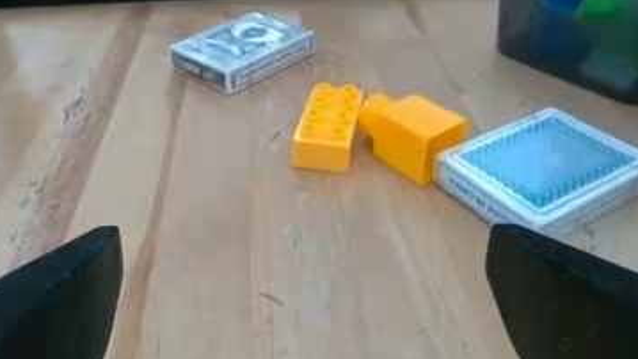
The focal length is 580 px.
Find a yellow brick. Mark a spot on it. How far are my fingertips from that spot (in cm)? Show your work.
Where the fingertips would meet: pixel (304, 249), depth ≈ 10.9 cm
Yellow brick: pixel (326, 128), depth ≈ 32.7 cm
Forward = object depth - fingertip depth = 32.7 - 10.9 = 21.8 cm
Right of the fingertips ≈ 3.3 cm
Down from the fingertips ≈ -3.1 cm
Distance = sqrt(forward^2 + right^2 + down^2) = sqrt(21.8^2 + 3.3^2 + (-3.1)^2) = 22.3 cm
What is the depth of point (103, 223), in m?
0.299
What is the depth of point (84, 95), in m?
0.415
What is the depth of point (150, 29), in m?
0.510
